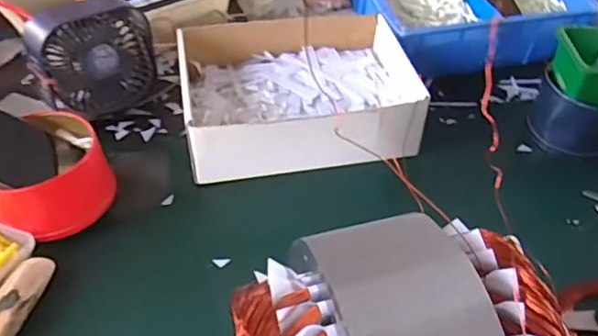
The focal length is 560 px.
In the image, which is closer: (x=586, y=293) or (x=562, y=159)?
(x=586, y=293)

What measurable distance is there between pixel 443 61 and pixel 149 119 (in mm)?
358

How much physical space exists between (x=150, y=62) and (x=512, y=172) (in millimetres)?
423

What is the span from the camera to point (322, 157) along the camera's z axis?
0.565 m

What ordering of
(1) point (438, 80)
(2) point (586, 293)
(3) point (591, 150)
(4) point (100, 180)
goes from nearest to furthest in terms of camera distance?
(2) point (586, 293) → (4) point (100, 180) → (3) point (591, 150) → (1) point (438, 80)

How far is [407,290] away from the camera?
0.253 meters

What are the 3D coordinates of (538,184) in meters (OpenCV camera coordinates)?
(0.263, 0.017, 0.584)

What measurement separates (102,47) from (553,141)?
50.3 cm

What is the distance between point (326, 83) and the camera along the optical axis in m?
0.632

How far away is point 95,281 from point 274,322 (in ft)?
0.924

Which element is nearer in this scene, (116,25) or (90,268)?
(90,268)

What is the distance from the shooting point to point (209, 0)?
0.742m

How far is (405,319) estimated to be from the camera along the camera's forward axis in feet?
0.811

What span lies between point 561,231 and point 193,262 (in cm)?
36.0

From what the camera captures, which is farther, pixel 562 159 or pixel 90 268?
pixel 562 159

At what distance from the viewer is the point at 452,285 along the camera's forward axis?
0.257 metres

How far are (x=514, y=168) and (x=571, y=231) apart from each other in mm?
98

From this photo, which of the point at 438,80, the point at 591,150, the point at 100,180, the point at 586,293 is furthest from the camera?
the point at 438,80

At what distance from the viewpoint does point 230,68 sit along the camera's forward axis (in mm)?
667

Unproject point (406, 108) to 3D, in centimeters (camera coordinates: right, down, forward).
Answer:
(11.2, -6.1, 56.3)

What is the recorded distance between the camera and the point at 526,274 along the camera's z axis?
0.284 meters

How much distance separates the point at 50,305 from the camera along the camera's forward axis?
0.473m

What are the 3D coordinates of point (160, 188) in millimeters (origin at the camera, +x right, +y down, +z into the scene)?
(-134, 20, 570)
